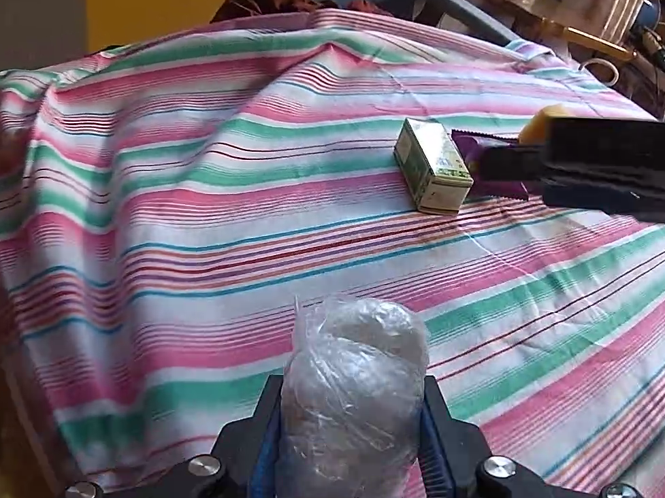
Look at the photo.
* **distance from the small green box at (433, 166) to the striped cloth at (197, 236):** 0.16 meters.
* **the small green box physical width:** 0.05 meters.
* **deeper object, the striped cloth vs the purple packet:** The purple packet.
